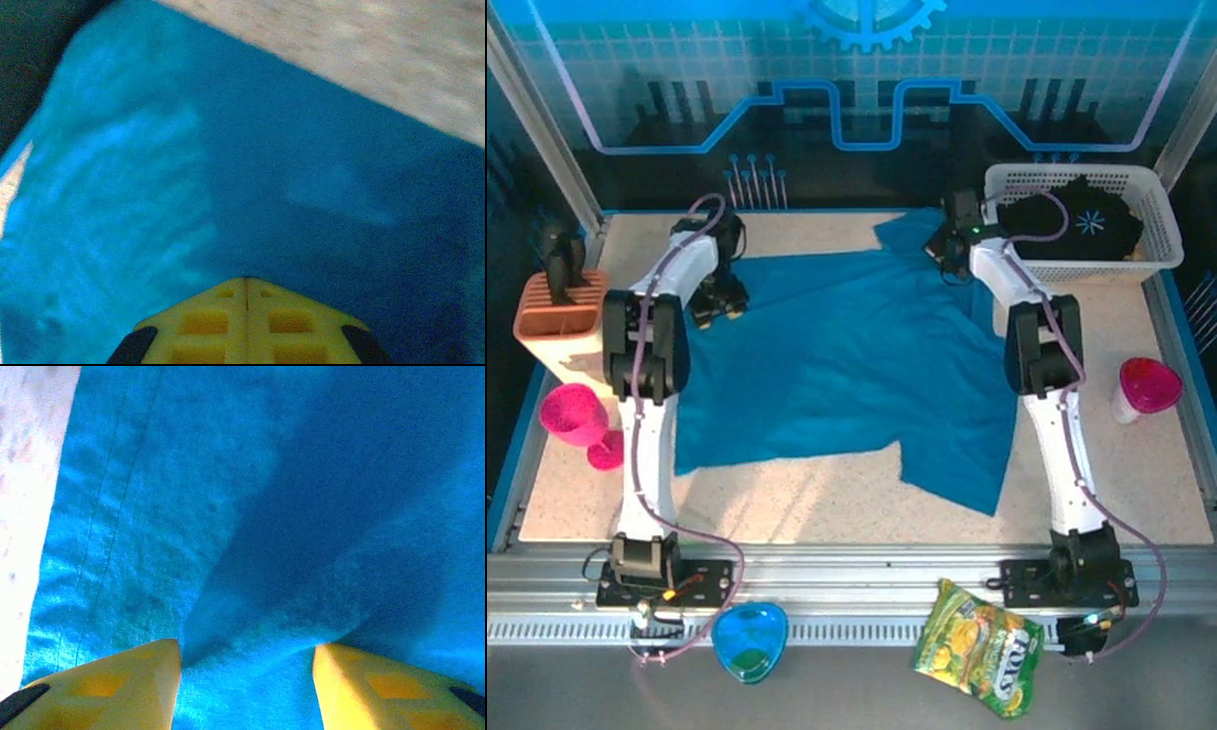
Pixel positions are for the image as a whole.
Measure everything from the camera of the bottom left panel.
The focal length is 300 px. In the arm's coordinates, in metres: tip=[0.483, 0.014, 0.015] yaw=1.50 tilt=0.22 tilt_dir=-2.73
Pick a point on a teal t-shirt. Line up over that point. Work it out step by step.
Teal t-shirt: pixel (228, 479)
Going straight down, the gripper lands at: (246, 656)
Error right in the picture ≈ -0.005 m
Error up in the picture ≈ 0.054 m
Picture right, in the arm's axes = (cos(yaw), sin(yaw)) = (cos(1.50), sin(1.50)) = (0.071, 0.997)
Picture up, in the arm's axes = (-sin(yaw), cos(yaw)) = (-0.997, 0.071)
Move = error right × picture right + error up × picture up = -0.005 × (0.071, 0.997) + 0.054 × (-0.997, 0.071) = (-0.054, -0.001) m
New position = tip + move = (0.483, 0.014) + (-0.054, -0.001) = (0.429, 0.013) m
Length of the move = √((-0.054)² + (-0.001)²) = 0.054 m
Lined up before the move (within 0.02 m)? 0.054 ≥ 0.02, so no
